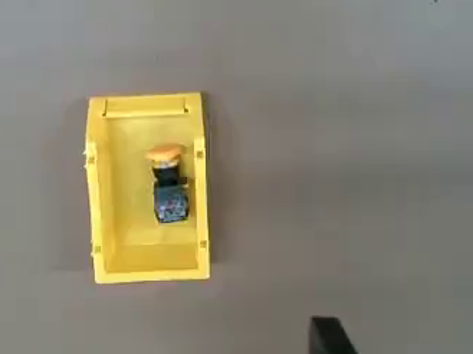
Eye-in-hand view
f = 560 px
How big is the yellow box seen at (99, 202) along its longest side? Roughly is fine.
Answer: 19 cm
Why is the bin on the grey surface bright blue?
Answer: It isn't blue; it's yellow.
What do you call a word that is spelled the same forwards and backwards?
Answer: A palindrome
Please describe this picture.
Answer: A yellow open bin sits on a plain grey surface, holding a small dark object with an orange top.
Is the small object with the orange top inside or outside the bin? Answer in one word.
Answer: Inside
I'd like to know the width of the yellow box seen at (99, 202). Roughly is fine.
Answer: 12 cm
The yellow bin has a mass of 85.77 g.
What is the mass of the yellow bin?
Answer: The yellow bin has a mass of 85.77 g.
